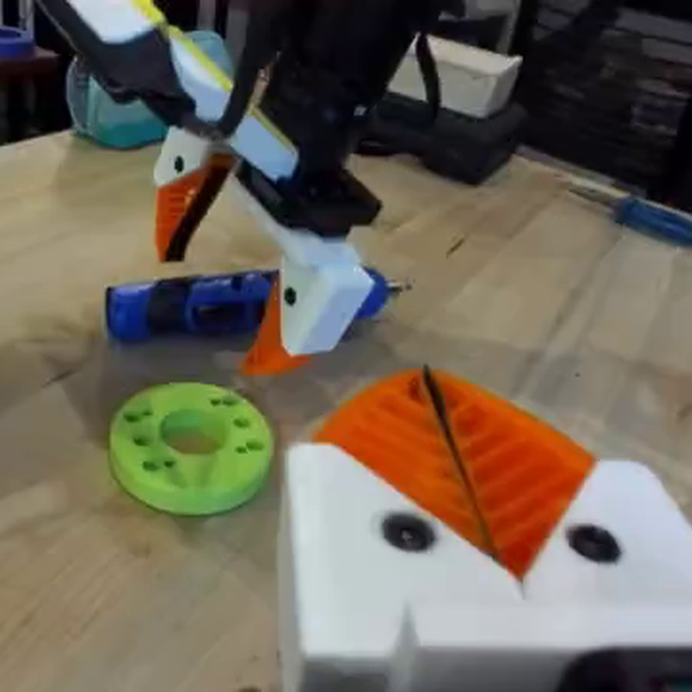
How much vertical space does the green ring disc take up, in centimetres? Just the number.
2.0
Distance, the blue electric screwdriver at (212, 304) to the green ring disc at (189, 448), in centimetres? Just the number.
11.2
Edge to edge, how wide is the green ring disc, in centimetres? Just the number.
8.3
